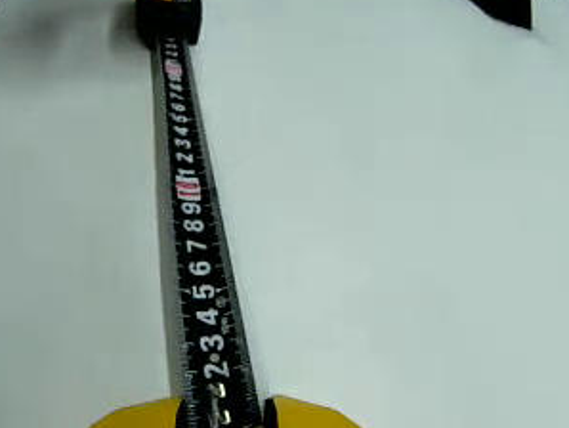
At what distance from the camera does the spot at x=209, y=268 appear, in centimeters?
15.5 cm

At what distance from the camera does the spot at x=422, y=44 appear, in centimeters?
31.7 cm

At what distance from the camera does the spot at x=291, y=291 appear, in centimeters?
16.6 cm

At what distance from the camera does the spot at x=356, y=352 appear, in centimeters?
15.4 cm

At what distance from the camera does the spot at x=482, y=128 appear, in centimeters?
25.6 cm

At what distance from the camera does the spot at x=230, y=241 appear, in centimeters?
17.5 cm

